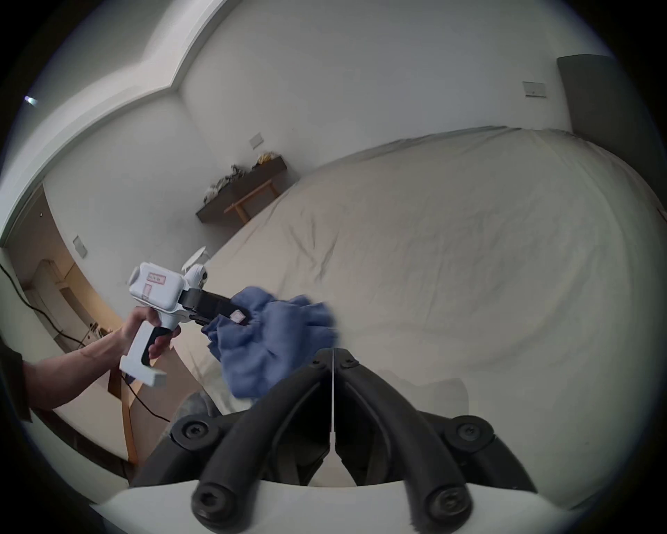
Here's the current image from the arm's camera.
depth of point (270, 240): 63.3 cm.
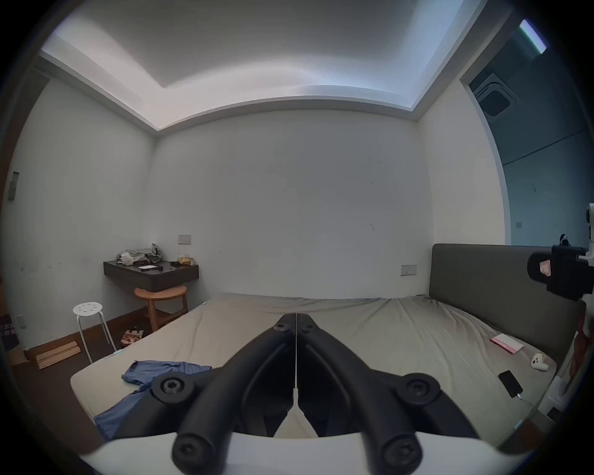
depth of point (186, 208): 159.0 cm.
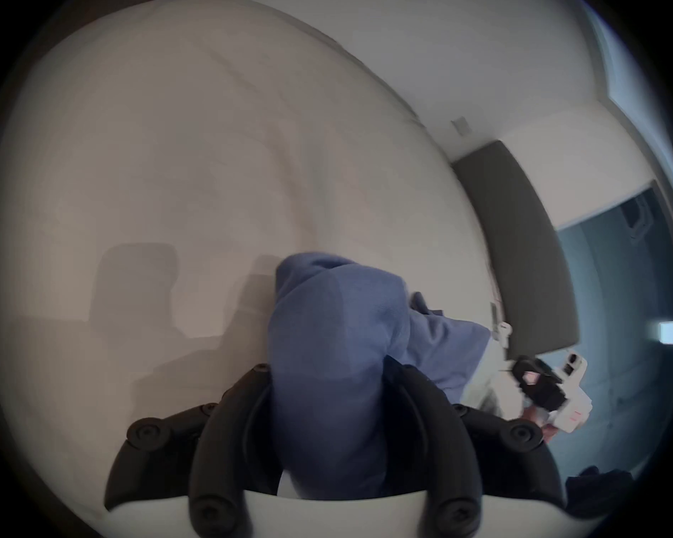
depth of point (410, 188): 31.9 cm.
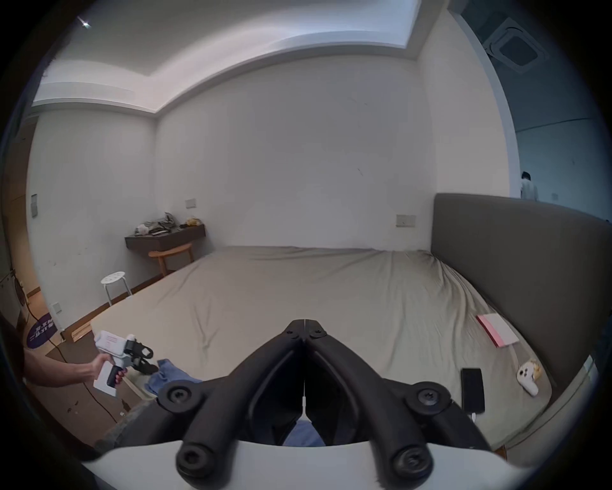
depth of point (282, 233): 162.4 cm.
